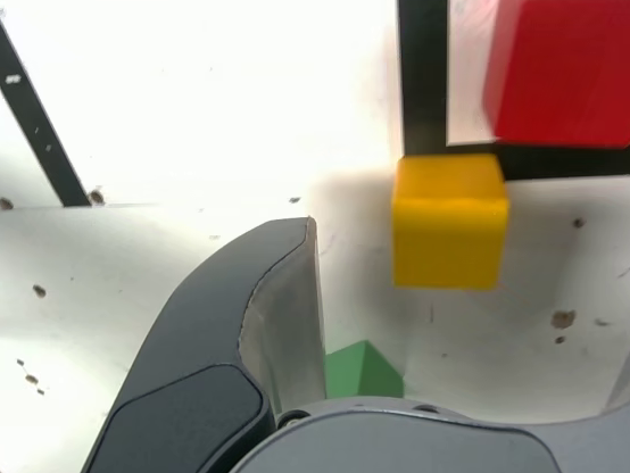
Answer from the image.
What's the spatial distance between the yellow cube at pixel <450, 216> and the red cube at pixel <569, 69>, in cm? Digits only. 5
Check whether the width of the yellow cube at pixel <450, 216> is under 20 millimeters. No.
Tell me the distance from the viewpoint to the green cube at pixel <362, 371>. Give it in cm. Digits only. 24
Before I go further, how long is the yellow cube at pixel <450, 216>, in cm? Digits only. 6
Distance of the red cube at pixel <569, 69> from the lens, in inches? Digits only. 5
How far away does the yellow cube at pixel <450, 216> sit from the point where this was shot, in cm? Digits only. 15
